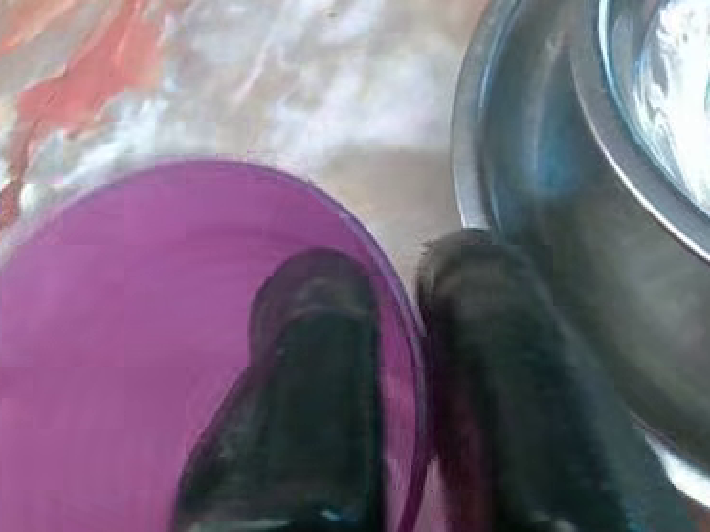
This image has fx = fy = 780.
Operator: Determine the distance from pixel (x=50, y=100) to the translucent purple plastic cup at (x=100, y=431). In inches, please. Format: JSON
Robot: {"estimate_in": 7}
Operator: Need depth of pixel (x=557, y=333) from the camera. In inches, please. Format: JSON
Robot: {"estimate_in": 3}
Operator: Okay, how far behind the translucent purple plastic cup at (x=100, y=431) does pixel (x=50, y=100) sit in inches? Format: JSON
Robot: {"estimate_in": 6}
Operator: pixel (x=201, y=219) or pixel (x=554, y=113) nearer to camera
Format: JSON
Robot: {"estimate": "pixel (x=201, y=219)"}
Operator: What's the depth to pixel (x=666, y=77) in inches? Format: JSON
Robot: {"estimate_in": 6}
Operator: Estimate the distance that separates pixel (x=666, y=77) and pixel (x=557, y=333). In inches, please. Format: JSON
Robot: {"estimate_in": 4}
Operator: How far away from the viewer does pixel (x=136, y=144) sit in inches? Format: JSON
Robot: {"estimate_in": 10}
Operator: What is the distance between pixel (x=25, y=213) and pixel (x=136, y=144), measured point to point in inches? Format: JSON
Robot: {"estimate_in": 2}
